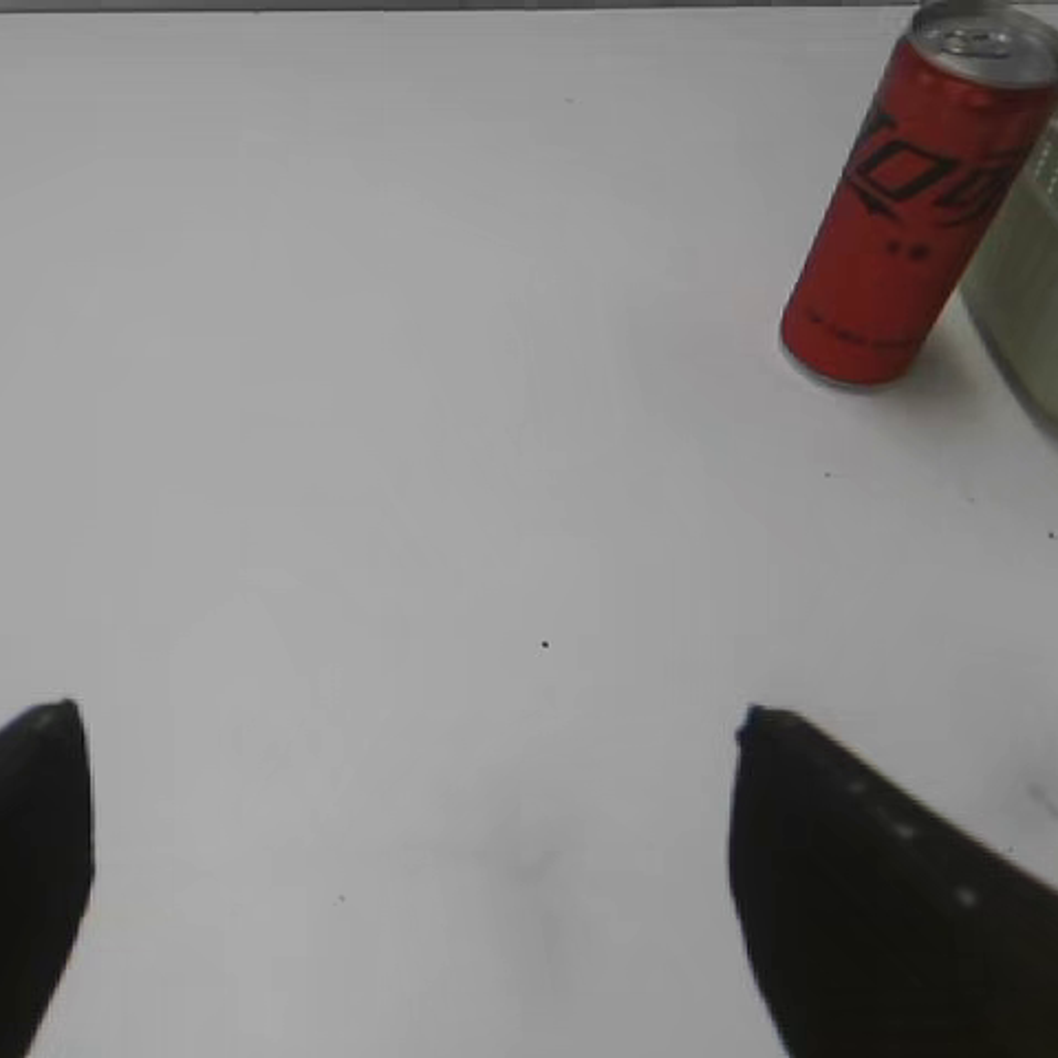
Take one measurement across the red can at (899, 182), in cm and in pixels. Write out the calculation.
Real size: about 5.8 cm
Edges: (850, 154), (986, 231)
Apparent size = sqrt((986 - 850)^2 + (231 - 154)^2) = 156 px
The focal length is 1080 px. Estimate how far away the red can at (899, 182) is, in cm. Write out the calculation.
Depth = focal length * real size / apparent size = 1080 * 5.8 / 156 = 40.2 cm
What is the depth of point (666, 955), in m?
0.316
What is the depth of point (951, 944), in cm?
7.5
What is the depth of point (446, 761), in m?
0.354
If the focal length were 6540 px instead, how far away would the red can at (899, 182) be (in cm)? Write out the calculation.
Depth = focal length * real size / apparent size = 6540 * 5.8 / 156 = 243.2 cm
